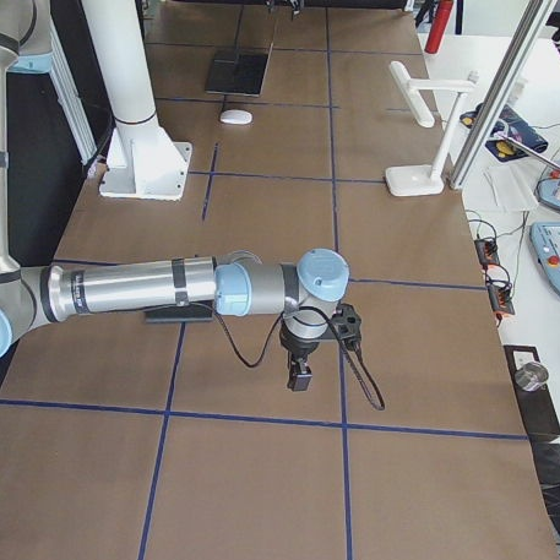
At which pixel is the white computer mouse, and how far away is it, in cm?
(235, 117), 163.0 cm
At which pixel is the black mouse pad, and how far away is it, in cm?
(177, 313), 115.1 cm
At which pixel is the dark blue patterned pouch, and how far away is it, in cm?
(506, 124), 175.9 cm
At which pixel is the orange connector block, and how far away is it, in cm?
(498, 286), 129.9 cm
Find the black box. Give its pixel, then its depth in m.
(537, 408), 1.069 m
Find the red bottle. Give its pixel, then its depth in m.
(441, 17), 1.998 m
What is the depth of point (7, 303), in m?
0.598
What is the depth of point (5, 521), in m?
0.897
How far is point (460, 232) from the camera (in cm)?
133.7
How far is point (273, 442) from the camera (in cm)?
98.6
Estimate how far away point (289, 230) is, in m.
1.342
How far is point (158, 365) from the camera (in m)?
1.089
